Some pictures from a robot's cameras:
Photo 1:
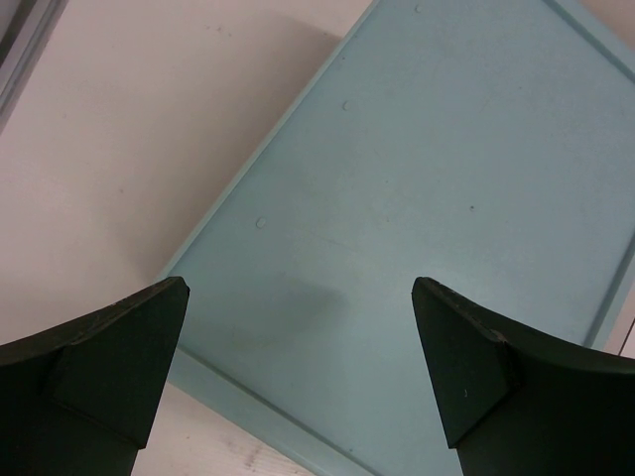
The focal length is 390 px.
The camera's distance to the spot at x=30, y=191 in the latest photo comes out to 31 cm.
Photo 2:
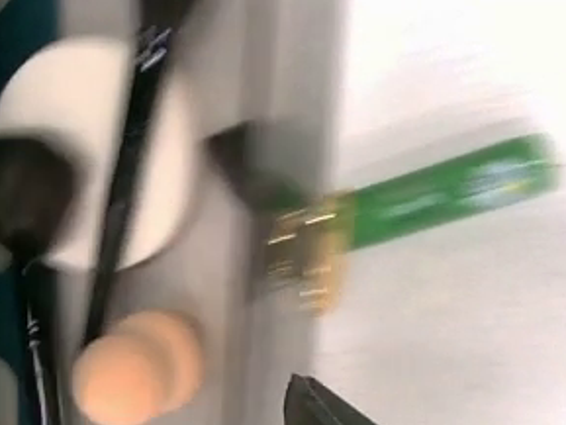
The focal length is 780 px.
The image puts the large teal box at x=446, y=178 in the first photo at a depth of 22 cm.
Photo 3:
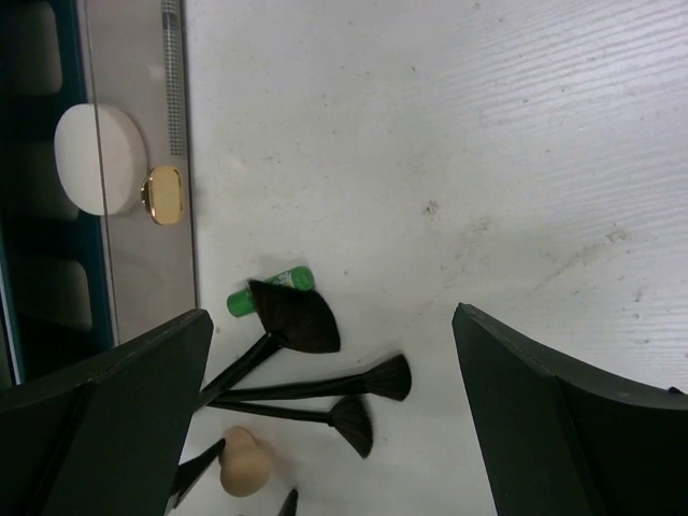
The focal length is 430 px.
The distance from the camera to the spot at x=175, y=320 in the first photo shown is 14 cm.
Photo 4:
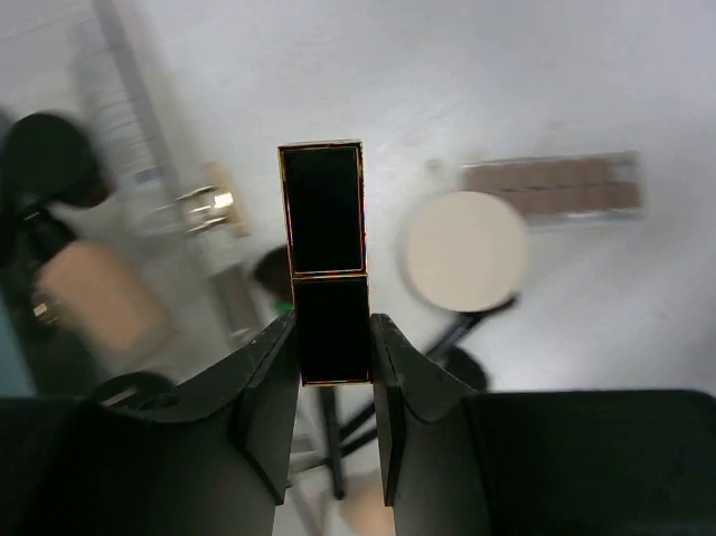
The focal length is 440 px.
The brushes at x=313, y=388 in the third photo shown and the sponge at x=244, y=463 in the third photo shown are 9 cm apart.
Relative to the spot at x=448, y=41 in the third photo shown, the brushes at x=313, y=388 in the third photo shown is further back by 8 cm.
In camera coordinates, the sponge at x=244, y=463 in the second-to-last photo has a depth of 33 cm.
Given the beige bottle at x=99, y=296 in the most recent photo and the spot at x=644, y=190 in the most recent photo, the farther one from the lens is the spot at x=644, y=190 in the most recent photo.
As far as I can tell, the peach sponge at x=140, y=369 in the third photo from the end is 26 cm from the camera.
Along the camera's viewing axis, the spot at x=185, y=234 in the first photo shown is 34 cm out.
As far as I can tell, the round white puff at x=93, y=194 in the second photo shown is 29 cm from the camera.
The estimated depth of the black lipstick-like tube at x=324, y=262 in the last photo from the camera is 13 cm.
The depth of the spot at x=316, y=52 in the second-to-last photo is 26 cm.
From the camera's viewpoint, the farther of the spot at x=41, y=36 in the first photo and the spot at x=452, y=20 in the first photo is the spot at x=41, y=36 in the first photo.
